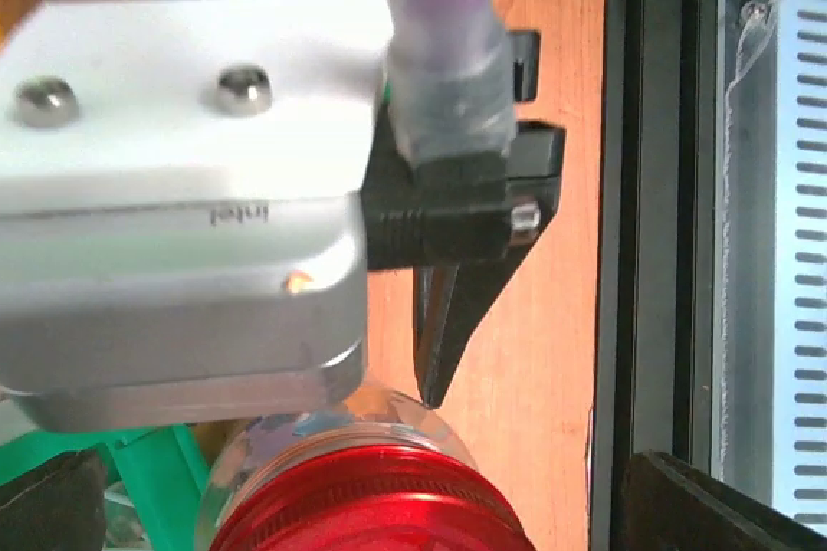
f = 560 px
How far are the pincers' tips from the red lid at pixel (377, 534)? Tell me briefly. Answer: Measured from the fingertips, the red lid at pixel (377, 534) is 0.011 m away.
